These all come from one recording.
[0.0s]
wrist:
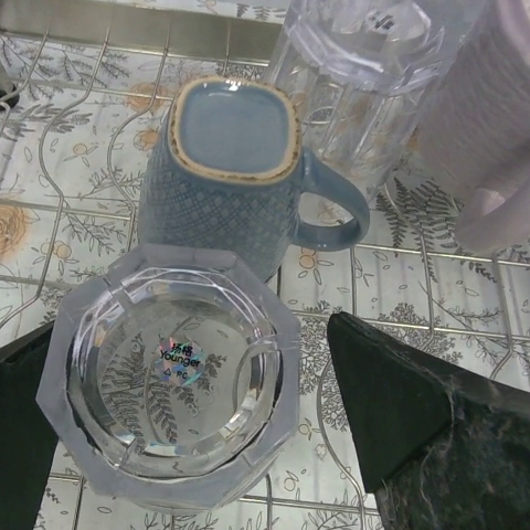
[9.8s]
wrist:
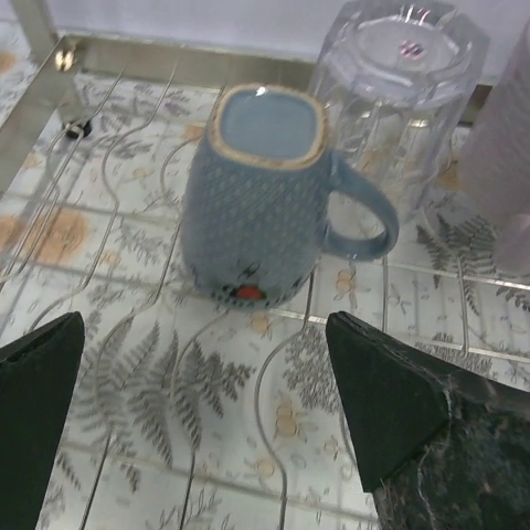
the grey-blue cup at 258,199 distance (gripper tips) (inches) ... 1.9
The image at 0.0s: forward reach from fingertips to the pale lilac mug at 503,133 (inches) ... 3.2
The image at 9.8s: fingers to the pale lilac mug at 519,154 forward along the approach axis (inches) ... 3.4
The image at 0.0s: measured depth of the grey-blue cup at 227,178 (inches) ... 5.0
